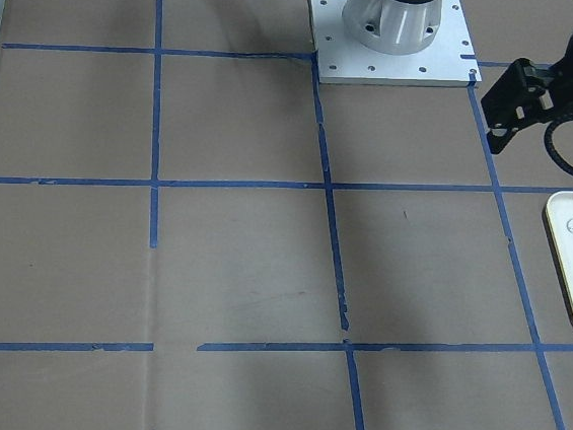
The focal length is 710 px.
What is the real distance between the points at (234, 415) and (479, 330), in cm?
32.7
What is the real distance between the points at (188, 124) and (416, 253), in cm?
36.9
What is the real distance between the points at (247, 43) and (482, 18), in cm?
39.6
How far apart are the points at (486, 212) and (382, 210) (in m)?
0.15
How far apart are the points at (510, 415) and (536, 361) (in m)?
0.08
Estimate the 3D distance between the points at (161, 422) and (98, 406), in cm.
7.6
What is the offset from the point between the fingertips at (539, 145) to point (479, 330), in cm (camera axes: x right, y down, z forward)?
3.7, 19.8, 24.0
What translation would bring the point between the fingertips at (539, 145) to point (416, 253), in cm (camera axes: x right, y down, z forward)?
-2.5, 10.2, 29.5
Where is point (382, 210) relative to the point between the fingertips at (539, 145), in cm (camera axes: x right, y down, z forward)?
-6.3, 4.5, 32.1
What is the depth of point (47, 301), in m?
0.88
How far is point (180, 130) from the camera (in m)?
1.02
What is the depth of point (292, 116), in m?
1.04
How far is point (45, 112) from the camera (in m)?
1.03
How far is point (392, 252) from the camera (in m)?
0.94
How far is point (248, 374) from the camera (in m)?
0.84
